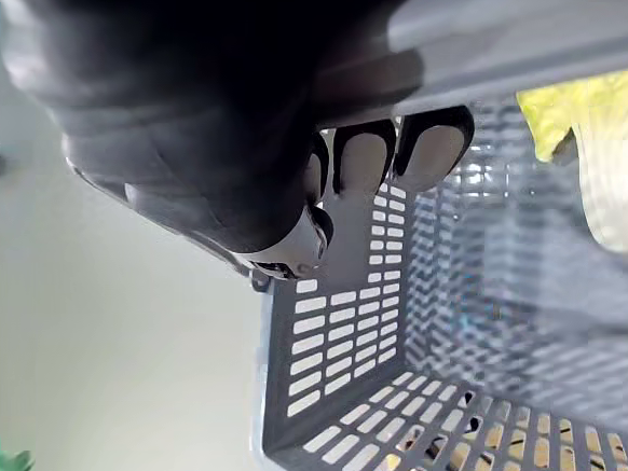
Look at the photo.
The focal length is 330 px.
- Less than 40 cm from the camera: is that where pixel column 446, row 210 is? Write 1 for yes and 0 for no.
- 1
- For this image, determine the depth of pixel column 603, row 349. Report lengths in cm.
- 24.5 cm
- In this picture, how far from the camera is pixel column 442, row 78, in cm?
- 6.7 cm
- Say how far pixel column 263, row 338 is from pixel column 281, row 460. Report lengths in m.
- 0.080 m
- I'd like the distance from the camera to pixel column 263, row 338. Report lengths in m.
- 0.208 m
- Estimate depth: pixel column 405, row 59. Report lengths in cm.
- 6.6 cm
